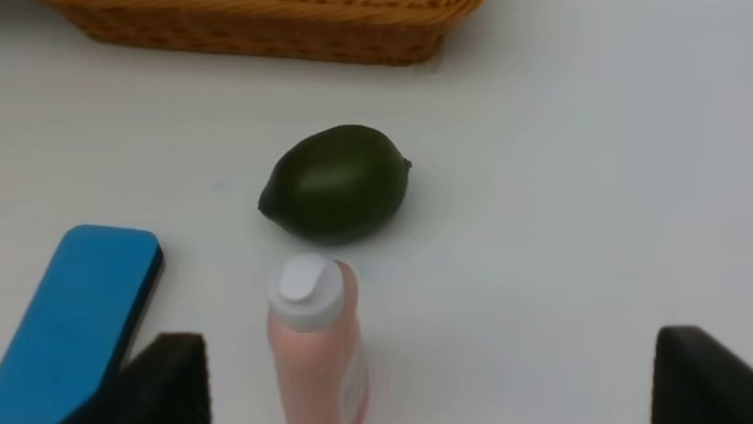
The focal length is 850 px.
- Determine the left-right offset of the pink bottle @ (318, 356) from the fingertips.
- left by 3.5 cm
- Along the gripper's pointing direction, would the pink bottle @ (318, 356) lie beyond a 30 cm advance? Write 1 for yes and 0 for no.
- 0
